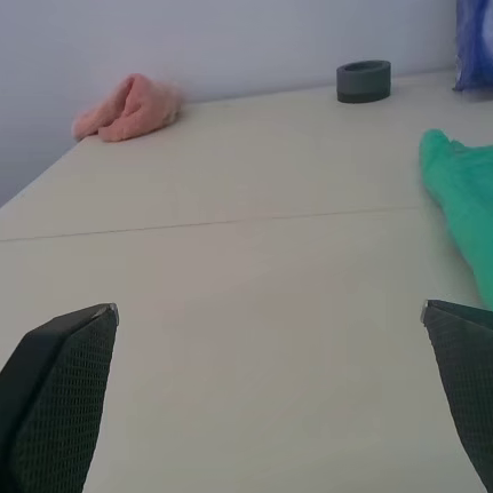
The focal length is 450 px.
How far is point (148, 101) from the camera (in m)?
0.58
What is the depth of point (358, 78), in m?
0.54
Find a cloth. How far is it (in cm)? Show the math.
Pixel: (142, 105)
Opposite edges: (117, 86), (134, 136)
Size in the image = √((134 - 117)² + (136 - 86)²) = 53 px
Real size ≈ 7.2 cm
Depth = focal length × real size / size in the image = 450 × 7.2 / 53 = 61.1 cm
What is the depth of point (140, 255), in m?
0.32
